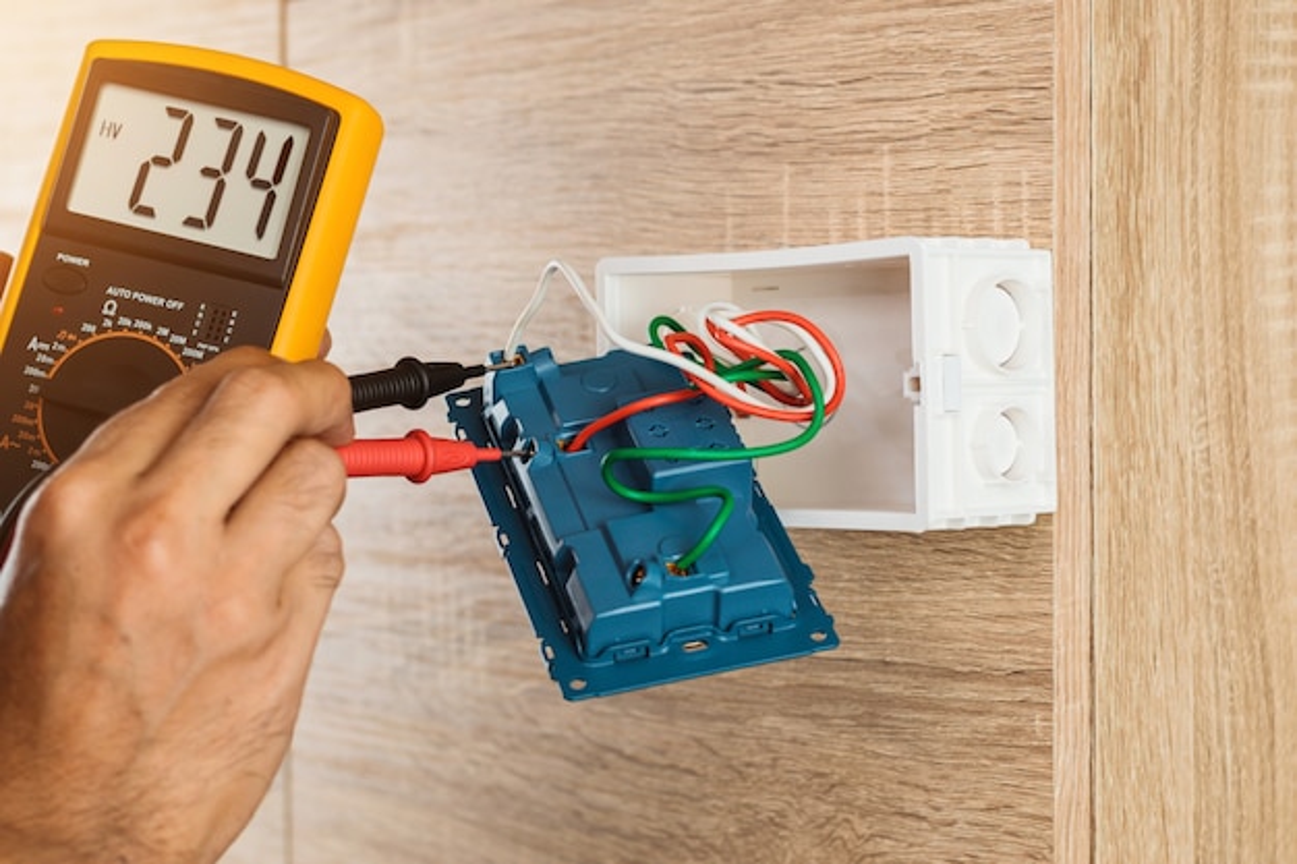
> Report the point-to-point distance between the blue socket module at 635,543 and the red test probe at 415,456. Answer in cm.
8.0 centimetres
> Report the point-to-point distance between the multimeter rotary dial at 98,386 and pixel 610,407. Answer in cm.
18.4 centimetres
> Report the point-to-point distance between pixel 1030,102 and pixel 521,202. Answer in cm.
24.5 centimetres
> depth of the red test probe at 415,456
Answer in cm.
64.4 centimetres
> i need the depth for the blue socket module at 635,543
Answer in cm.
68.7 centimetres
> Is the multimeter rotary dial at 98,386 at less than 60 centimetres from the camera? Return a boolean.
false
> So how far away from us is pixel 521,202 in this picture in cm?
89.6 centimetres
> Tell me how far into the scene pixel 610,407 sits, measured from the camera. Answer in cm.
71.9 centimetres
